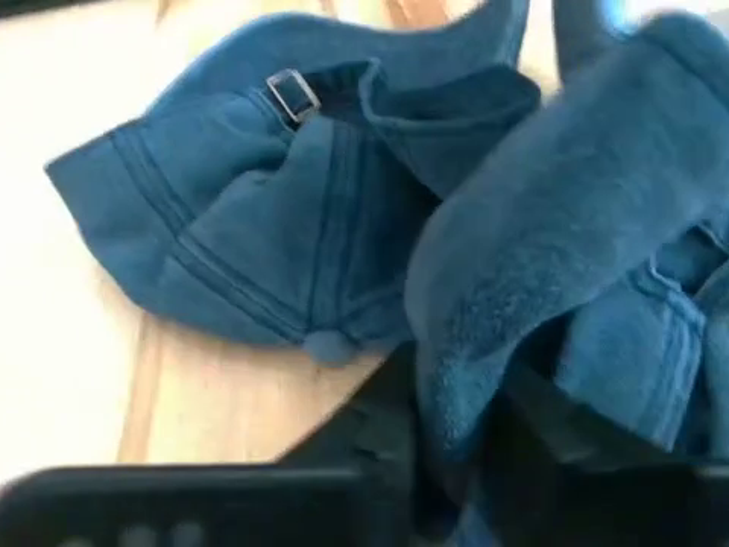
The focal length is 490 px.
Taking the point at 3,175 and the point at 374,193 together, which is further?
the point at 3,175

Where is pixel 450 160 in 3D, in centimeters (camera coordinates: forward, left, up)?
(15.0, -2.7, 3.5)

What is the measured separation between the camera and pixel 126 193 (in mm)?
207

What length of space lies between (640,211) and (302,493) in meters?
0.071

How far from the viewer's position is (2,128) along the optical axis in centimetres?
30.7

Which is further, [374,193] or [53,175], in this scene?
[53,175]

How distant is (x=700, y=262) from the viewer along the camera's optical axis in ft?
0.457

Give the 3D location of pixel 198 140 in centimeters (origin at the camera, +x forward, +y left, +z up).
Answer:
(21.4, 7.0, 5.7)

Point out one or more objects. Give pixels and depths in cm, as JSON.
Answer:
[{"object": "blue hat", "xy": [576, 228], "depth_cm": 7.8}]

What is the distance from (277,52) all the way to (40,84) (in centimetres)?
18.2

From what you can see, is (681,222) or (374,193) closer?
(681,222)

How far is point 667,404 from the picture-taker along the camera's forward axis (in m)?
0.105

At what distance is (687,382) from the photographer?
110 millimetres

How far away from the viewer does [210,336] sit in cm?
18.8

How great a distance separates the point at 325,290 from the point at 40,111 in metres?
0.258

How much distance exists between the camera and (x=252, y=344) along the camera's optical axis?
181mm

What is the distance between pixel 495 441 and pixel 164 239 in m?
0.165

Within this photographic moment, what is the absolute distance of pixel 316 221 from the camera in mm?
176
